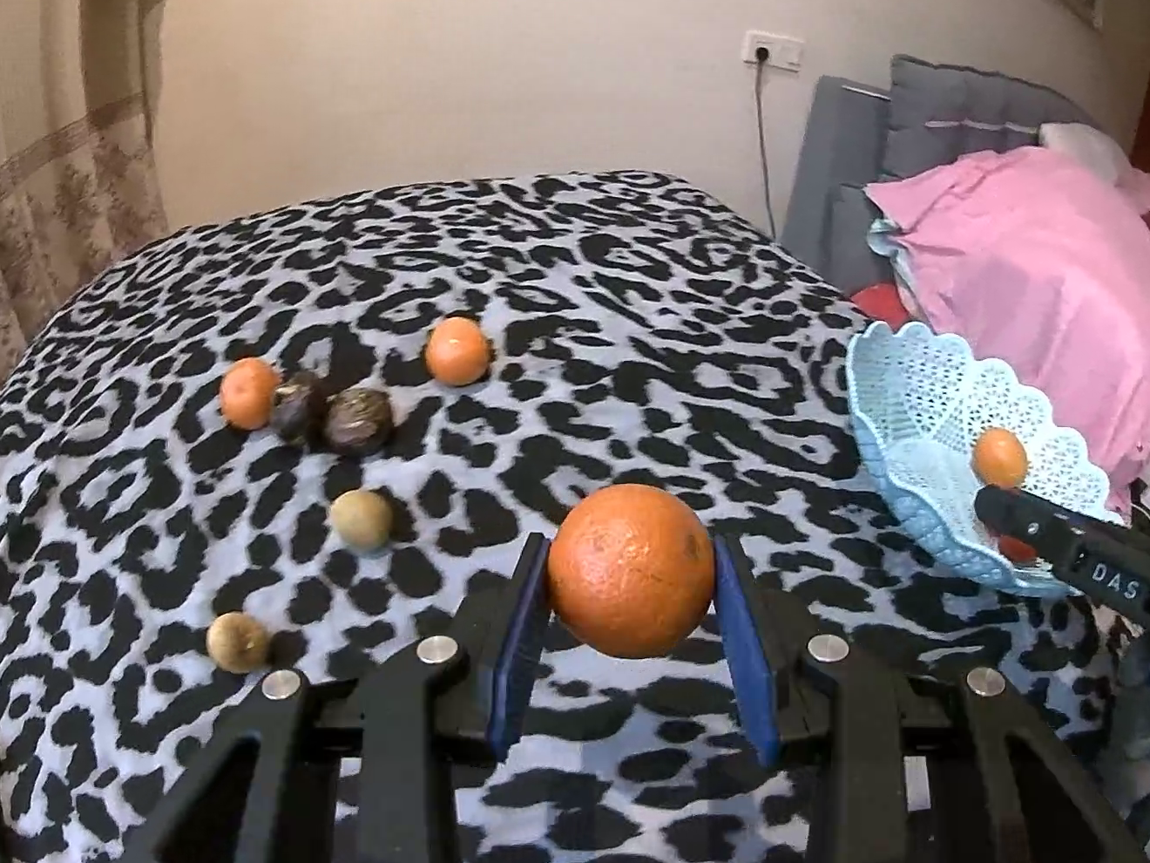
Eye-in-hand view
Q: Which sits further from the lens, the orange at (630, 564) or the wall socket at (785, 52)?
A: the wall socket
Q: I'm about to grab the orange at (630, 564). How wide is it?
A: 3.5 centimetres
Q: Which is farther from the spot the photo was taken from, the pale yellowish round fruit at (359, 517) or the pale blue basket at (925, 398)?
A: the pale blue basket
